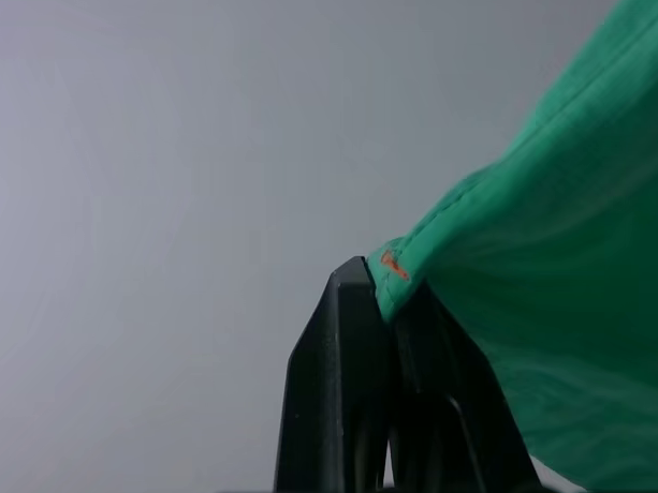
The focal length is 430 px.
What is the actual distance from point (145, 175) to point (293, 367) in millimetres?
519

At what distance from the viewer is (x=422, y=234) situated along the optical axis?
84 millimetres

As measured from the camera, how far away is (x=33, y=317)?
1.806 ft

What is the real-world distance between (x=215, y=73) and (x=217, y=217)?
174mm

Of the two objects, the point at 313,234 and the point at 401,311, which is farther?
the point at 313,234

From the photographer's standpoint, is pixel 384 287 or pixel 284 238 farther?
pixel 284 238

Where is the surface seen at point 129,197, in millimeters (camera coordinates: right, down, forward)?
(-250, -61, 528)

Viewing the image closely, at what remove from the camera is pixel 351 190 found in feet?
1.648

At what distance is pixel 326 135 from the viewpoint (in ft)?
1.666

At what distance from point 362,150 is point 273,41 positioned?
0.168 metres

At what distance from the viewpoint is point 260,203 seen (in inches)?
19.92

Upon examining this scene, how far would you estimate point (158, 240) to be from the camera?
0.528 metres

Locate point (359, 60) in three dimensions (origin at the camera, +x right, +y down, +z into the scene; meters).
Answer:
(0.036, -0.223, 0.504)

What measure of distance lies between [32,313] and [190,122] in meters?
0.329

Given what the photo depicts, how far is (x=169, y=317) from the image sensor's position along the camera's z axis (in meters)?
0.534

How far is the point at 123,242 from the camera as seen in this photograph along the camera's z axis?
53.3 cm

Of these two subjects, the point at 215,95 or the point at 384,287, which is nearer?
the point at 384,287

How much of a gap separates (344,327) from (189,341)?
1.671ft

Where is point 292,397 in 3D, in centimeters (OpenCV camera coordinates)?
(-0.6, 2.3, 6.3)

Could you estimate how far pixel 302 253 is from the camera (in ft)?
1.678

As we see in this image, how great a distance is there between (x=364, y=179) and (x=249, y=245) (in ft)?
0.526
